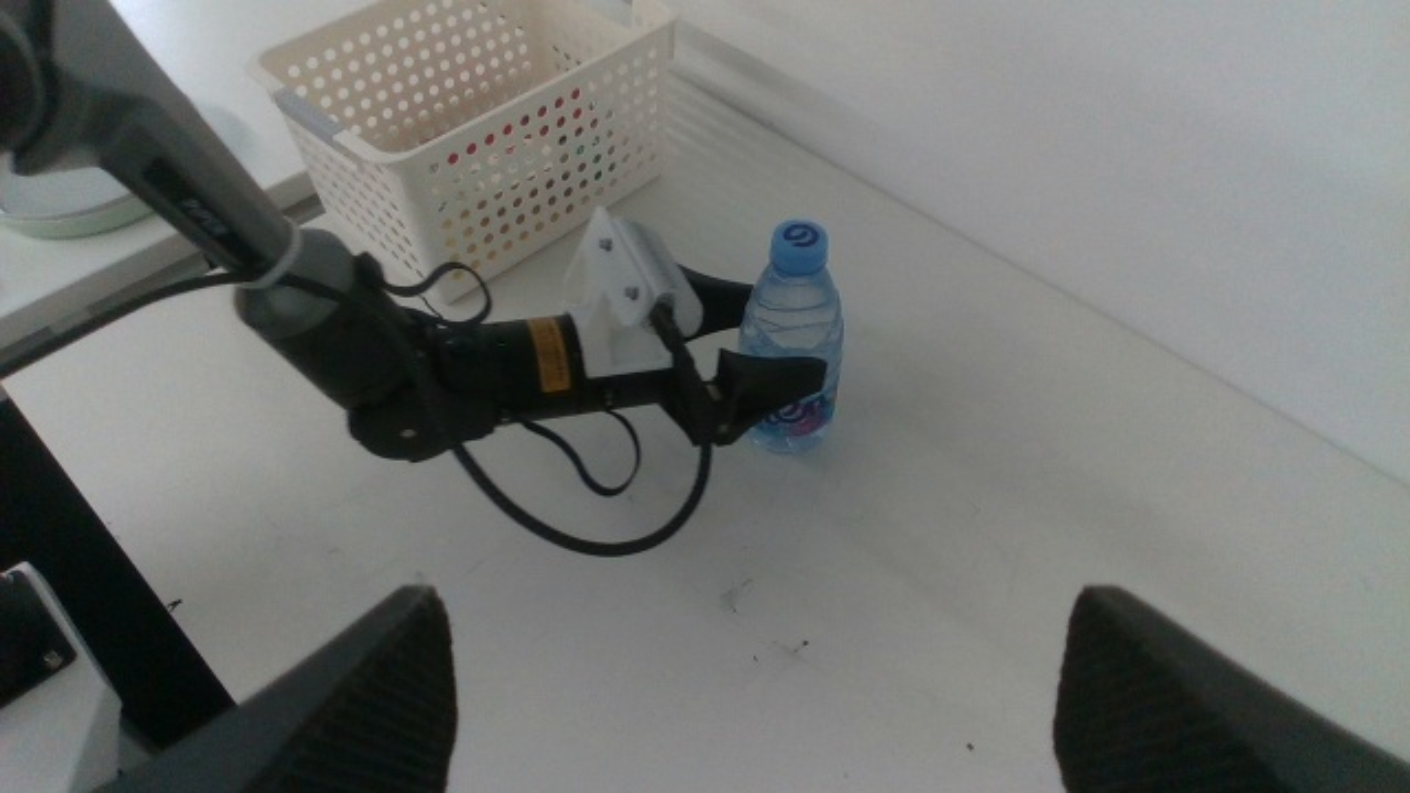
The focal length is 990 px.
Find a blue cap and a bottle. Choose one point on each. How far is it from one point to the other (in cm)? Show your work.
Blue cap: at (800, 239), depth ≈ 55.1 cm
Bottle: at (789, 327), depth ≈ 57.5 cm
Offset in the image plane ≈ 4.7 cm
Depth offset = 57.5 - 55.1 = 2.4 cm
Distance = √(offset in the image plane² + depth offset²) = √(4.7² + 2.4²) = 5.3 cm
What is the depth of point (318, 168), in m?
0.726
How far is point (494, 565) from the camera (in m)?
0.611
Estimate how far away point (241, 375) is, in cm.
71.0
